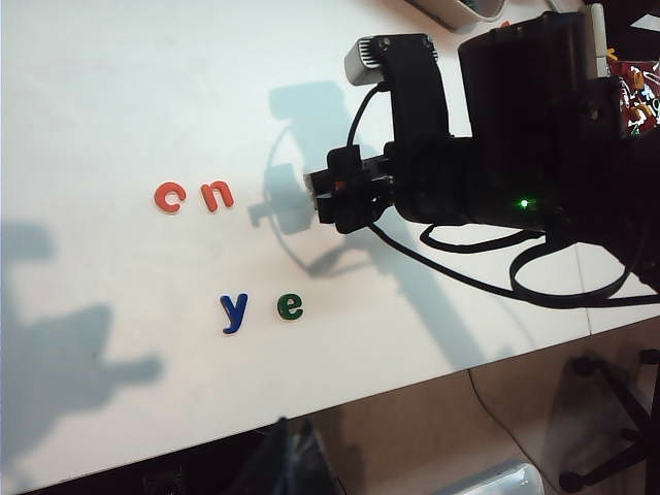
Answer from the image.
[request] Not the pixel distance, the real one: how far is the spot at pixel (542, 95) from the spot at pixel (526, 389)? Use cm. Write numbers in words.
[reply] One hundred fifty-six centimetres.
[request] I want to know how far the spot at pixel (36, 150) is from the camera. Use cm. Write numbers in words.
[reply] Thirty-five centimetres.
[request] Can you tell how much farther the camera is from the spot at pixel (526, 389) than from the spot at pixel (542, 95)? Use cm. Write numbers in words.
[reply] One hundred thirty-six centimetres.
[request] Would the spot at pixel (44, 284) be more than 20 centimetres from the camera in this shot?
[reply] Yes.
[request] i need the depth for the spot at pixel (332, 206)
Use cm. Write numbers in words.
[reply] Thirty-one centimetres.
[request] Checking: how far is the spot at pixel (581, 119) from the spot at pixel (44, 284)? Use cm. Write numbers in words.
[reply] Thirty-six centimetres.
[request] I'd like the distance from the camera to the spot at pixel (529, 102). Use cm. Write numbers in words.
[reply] Twenty-three centimetres.
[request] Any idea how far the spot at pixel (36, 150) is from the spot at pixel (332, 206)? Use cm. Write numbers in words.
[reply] Twenty-three centimetres.
